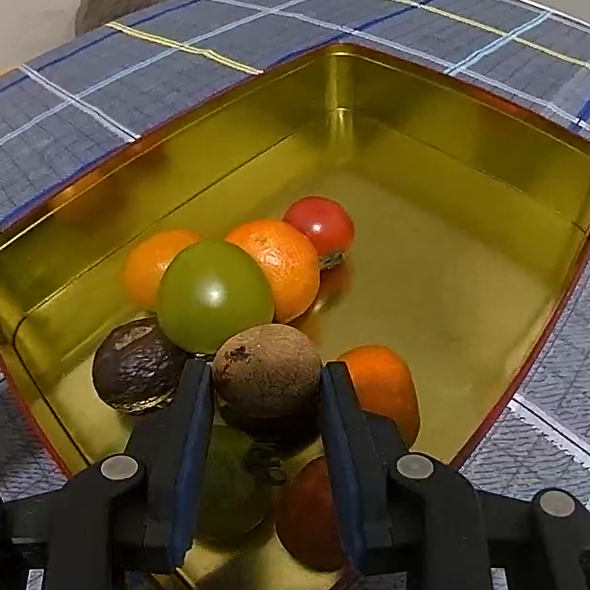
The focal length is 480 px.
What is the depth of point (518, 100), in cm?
29.6
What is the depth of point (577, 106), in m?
0.287
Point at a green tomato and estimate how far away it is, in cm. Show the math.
Pixel: (212, 290)
Opposite edges: (159, 322), (259, 267)
Span in the image = √((259 − 159)² + (322 − 267)²) = 114 px
Physical span ≈ 3.6 cm
Distance = focal length × physical span ÷ span in the image = 480 × 3.6 ÷ 114 = 15.2 cm
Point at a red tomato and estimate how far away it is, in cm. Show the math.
Pixel: (329, 227)
Opposite edges: (301, 198), (344, 252)
Span in the image = √((344 − 301)² + (252 − 198)²) = 69 px
Physical span ≈ 2.9 cm
Distance = focal length × physical span ÷ span in the image = 480 × 2.9 ÷ 69 = 20.2 cm
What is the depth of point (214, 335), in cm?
14.3
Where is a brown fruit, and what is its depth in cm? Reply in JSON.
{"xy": [307, 534], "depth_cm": 11.6}
